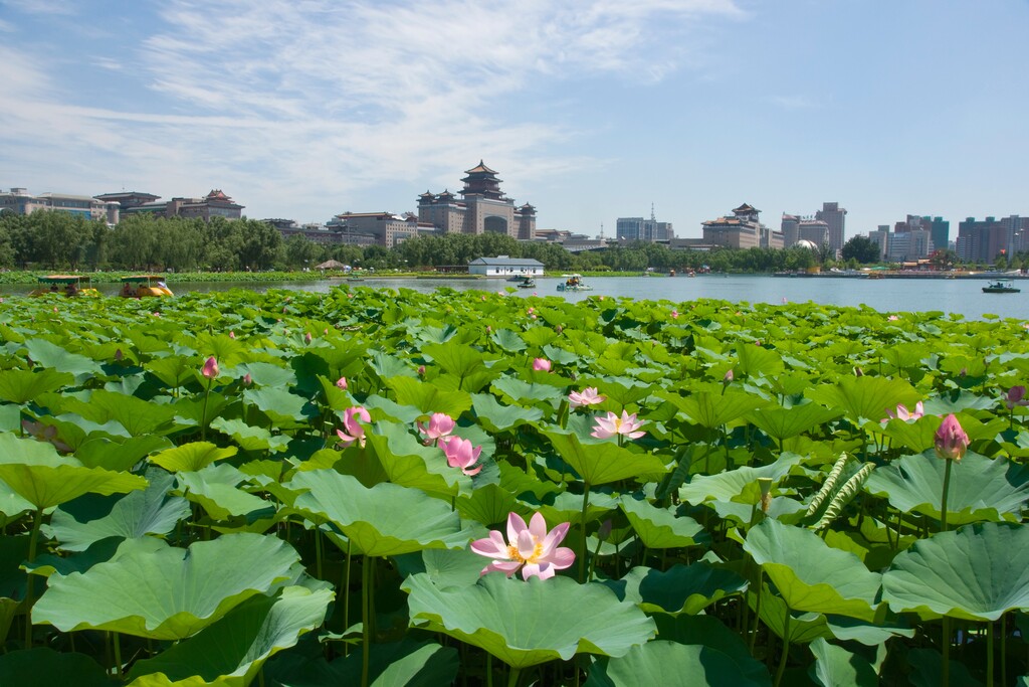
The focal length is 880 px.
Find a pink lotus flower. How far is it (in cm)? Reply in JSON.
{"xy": [526, 548], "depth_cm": 176.2}
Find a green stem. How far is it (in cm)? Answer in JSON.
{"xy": [32, 576], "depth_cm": 177.5}
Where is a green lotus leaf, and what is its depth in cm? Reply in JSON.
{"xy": [166, 587], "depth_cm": 169.7}
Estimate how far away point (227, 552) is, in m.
1.717
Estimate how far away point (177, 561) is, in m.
1.711
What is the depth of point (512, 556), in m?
1.760
